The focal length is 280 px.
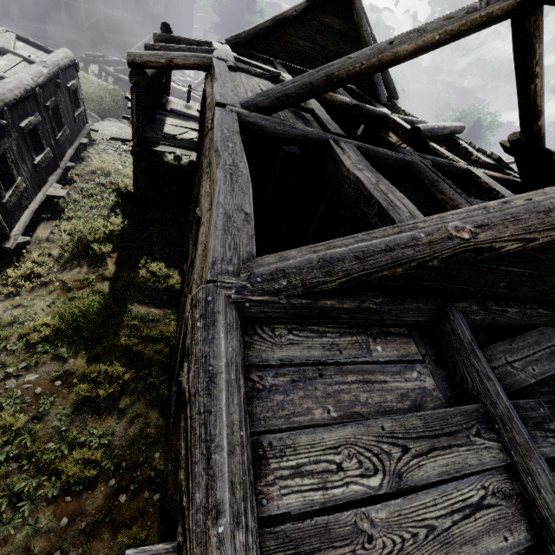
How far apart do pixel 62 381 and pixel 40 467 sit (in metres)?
1.66

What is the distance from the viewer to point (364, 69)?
16.5 feet

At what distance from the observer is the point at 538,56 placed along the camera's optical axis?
532 cm

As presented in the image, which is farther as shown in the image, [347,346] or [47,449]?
[47,449]

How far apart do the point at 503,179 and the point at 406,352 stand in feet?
26.0

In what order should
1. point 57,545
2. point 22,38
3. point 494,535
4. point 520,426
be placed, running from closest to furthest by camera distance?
point 494,535 < point 520,426 < point 57,545 < point 22,38

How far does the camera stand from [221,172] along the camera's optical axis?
10.3 ft

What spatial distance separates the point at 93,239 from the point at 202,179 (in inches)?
267

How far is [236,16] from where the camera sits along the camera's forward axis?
4759 centimetres

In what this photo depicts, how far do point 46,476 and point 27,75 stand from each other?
11395 mm

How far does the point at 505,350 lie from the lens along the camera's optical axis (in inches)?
105

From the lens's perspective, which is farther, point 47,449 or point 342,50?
point 342,50

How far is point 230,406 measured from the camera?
1626 mm

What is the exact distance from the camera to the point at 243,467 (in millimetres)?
1490

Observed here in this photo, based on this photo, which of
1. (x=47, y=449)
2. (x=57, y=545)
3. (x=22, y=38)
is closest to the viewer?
(x=57, y=545)

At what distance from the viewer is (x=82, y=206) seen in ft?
34.2

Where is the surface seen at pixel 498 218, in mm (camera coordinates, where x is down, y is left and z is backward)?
(-422, -1568, -1972)

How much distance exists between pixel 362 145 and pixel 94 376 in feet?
26.0

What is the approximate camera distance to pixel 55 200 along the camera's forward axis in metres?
10.2

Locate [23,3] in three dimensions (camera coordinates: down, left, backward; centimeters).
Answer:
(-2953, 2738, -2995)

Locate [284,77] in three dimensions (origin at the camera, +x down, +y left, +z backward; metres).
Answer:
(-7.09, -0.23, -9.84)

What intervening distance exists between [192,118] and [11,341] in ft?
37.4

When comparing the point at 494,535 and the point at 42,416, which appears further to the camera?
the point at 42,416
